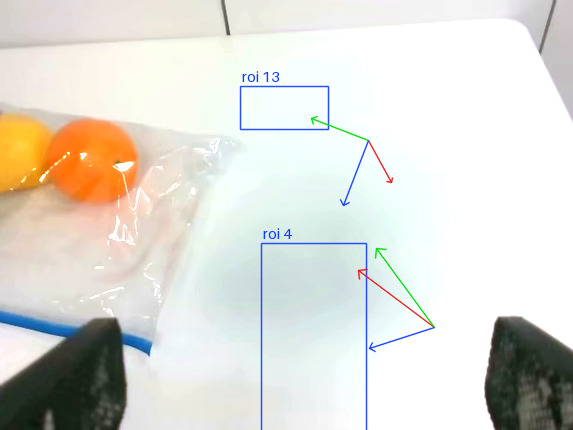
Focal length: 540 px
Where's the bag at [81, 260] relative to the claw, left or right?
Left.
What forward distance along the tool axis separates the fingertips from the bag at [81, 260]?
~308 millimeters.
